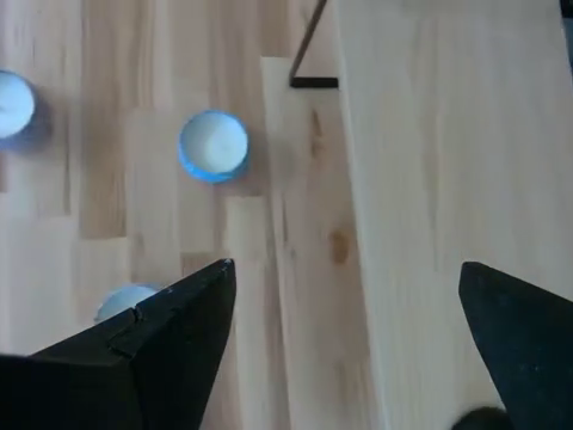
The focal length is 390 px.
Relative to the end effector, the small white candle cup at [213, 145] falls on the left.
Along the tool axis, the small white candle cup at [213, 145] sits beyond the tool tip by 252 mm.
